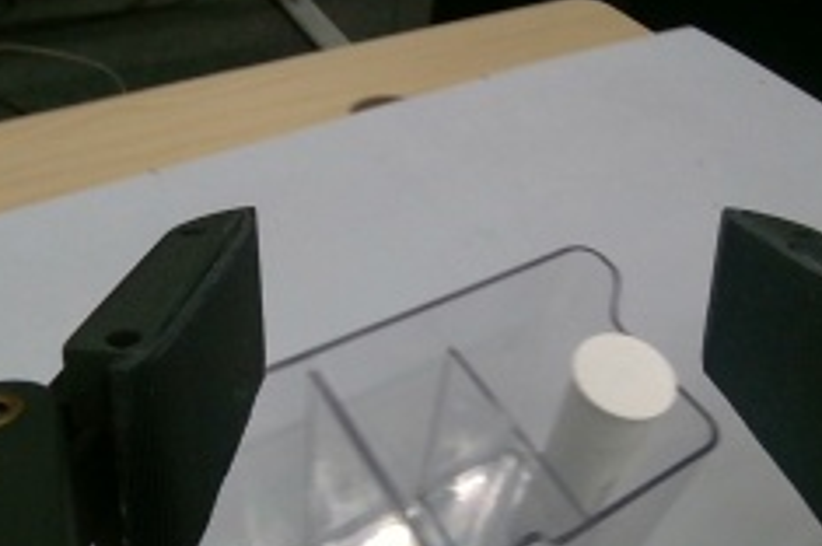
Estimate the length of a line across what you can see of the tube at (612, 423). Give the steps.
True size ≈ 2.1 cm
Endpoints: (568, 396), (642, 442)
Size in pixels = sqrt((642 - 568)^2 + (442 - 396)^2) = 87 px
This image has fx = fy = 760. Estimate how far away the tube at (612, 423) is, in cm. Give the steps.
Depth = focal length * true size / size in pixels = 760 * 2.1 / 87 = 18.3 cm
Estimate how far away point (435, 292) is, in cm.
32.9
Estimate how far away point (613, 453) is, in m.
0.195
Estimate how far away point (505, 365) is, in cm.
22.3
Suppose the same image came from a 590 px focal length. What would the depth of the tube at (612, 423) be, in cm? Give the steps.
Depth = focal length * true size / size in pixels = 590 * 2.1 / 87 = 14.2 cm
